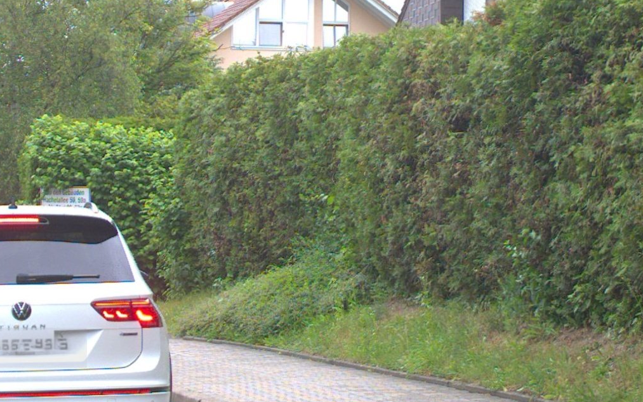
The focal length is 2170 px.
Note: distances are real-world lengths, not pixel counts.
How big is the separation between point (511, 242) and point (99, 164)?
1753 centimetres

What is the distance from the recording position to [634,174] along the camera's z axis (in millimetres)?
16364

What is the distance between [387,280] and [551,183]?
22.2 ft

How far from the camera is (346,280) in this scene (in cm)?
2519

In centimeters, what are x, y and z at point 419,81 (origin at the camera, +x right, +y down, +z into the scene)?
(99, -120, 2209)

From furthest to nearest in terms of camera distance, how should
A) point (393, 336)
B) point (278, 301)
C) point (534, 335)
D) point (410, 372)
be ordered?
point (278, 301) > point (393, 336) > point (410, 372) > point (534, 335)

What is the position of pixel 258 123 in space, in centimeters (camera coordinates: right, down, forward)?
(-85, -105, 2952)

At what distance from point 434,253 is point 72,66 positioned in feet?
77.0

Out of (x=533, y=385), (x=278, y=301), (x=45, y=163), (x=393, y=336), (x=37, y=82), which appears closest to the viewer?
(x=533, y=385)

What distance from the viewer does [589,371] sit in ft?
54.0

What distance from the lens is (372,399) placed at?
17.6 meters

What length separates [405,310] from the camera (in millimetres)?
22623

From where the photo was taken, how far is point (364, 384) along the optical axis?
19.0m

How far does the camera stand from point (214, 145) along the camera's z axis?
31689 millimetres

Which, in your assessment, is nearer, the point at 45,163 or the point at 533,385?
the point at 533,385

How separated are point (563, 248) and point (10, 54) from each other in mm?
28559

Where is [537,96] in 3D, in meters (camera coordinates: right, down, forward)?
(1.78, -0.86, 18.07)

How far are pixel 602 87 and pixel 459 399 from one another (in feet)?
8.76

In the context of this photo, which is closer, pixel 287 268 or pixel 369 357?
pixel 369 357

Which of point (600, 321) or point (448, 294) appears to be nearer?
point (600, 321)

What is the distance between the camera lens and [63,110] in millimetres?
43085

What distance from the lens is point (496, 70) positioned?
19249 millimetres

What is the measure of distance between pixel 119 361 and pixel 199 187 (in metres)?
20.7
